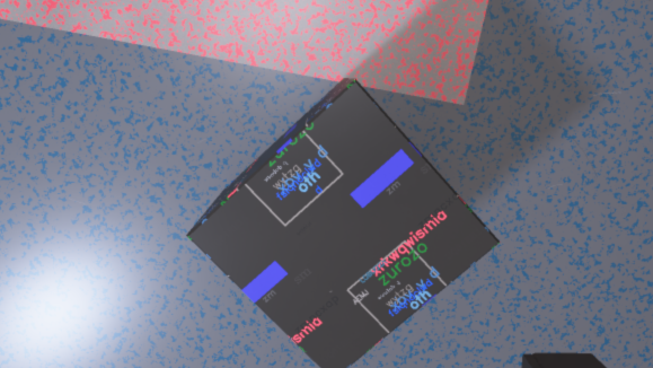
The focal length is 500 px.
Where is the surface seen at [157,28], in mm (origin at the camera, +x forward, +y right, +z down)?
(212, -73, -66)

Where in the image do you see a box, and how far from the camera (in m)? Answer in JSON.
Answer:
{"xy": [341, 229], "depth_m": 0.162}

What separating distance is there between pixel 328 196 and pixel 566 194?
0.430ft

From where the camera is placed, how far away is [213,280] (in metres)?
0.237

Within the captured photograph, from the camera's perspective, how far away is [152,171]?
226 millimetres

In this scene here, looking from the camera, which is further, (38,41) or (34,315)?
(34,315)

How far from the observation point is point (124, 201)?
22.8cm

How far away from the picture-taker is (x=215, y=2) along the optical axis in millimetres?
211

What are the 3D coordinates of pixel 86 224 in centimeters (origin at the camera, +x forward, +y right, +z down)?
(23.0, -11.1, 1.9)

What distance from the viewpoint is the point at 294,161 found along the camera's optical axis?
157 mm

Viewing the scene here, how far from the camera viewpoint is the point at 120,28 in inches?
8.35

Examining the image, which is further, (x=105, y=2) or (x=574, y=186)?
(x=574, y=186)

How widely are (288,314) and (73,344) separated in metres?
0.138

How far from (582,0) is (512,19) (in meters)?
0.030

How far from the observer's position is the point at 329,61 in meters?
0.217

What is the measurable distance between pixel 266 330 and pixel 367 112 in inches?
5.32

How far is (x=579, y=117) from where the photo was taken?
0.737 ft
